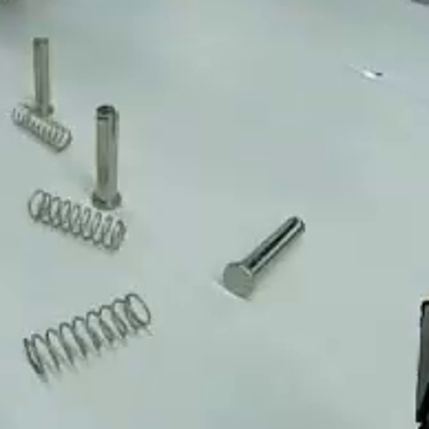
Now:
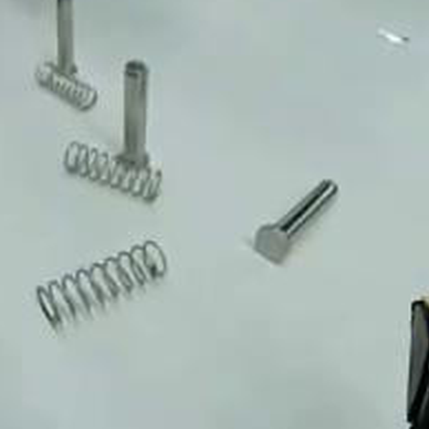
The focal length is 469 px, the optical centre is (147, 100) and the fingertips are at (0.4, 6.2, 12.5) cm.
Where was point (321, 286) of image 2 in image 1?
[293, 321]
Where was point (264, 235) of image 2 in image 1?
[231, 272]
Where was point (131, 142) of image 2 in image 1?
[103, 182]
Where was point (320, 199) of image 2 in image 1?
[287, 235]
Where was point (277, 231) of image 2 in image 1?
[244, 268]
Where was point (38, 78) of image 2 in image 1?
[15, 118]
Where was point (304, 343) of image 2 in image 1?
[274, 378]
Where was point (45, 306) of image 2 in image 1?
[31, 356]
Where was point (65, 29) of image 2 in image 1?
[42, 71]
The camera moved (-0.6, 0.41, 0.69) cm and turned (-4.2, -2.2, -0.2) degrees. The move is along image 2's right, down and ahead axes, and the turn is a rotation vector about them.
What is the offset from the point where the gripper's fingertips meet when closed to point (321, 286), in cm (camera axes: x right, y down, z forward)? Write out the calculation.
Same point in image 1: (293, 321)
Lens distortion: too large to triangulate
Estimated depth ≈ 18.1 cm
Right of the camera ≈ 7.5 cm
Down from the camera ≈ 8.0 cm
From the fingertips = (right, down, depth) - fingertips = (7.5, 8.0, 18.1) - (0.4, 6.2, 12.5) = (7.1, 1.8, 5.6) cm
Would closing now pinch that exact spot? no
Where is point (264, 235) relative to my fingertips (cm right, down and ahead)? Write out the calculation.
Same point in image 1: (231, 272)
Lens distortion: large, but it mostly cancels out here
Corrected for the turn = (231, 272) rotated by (4.2, 2.2, 0.2) degrees = (247, 235)
Shift in x = 247 - 264 = -17 px
Pixels from centre = 247 - 147 = 100 px
Depth = (focal length * move right - pixels from centre * move ahead) / shift = (469 * (-0.6) - 100 * 0.69) / (-17) = (-281.4 - 69) / (-17) = -350.4 / (-17) = 20.6 cm
Right of the camera ≈ 5.4 cm
Down from the camera ≈ 6.3 cm
From the fingertips = (right, down, depth) - fingertips = (5.4, 6.3, 20.6) - (0.4, 6.2, 12.5) = (5.0, 0.1, 8.1) cm
Would closing now pinch that exact spot? no
